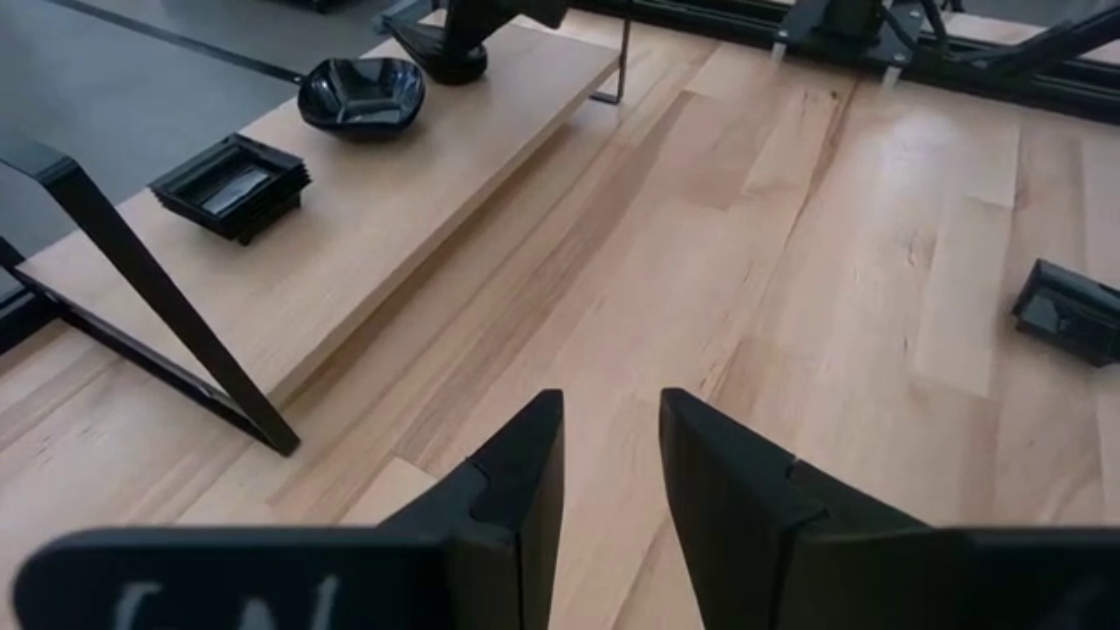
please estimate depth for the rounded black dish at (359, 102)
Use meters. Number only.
0.386
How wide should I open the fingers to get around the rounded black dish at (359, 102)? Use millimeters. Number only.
86
